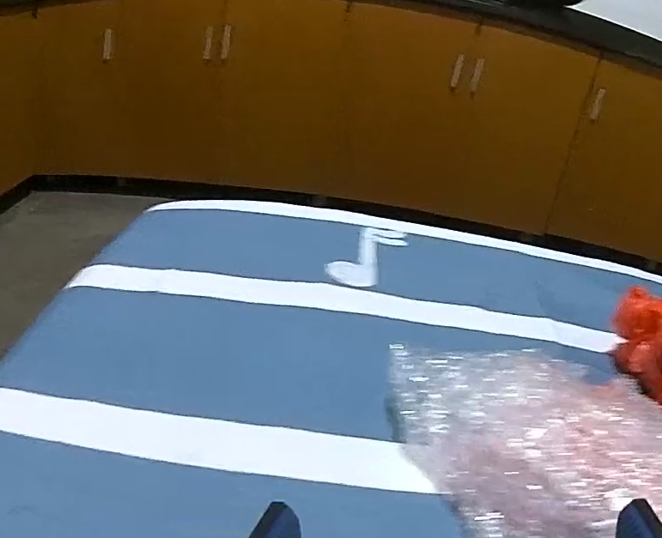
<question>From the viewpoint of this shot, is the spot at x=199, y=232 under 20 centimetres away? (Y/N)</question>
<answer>N</answer>
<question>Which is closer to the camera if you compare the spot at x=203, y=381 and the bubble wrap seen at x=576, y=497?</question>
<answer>bubble wrap seen at x=576, y=497</answer>
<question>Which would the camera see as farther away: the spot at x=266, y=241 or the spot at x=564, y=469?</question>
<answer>spot at x=266, y=241</answer>
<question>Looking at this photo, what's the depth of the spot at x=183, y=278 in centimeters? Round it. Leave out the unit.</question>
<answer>35</answer>
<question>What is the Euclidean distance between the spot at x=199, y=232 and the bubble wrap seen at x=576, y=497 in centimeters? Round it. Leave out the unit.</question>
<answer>34</answer>
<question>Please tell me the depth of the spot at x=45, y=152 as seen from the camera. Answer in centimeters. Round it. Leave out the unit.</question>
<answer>174</answer>
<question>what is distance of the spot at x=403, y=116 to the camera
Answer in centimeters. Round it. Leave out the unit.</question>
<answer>155</answer>
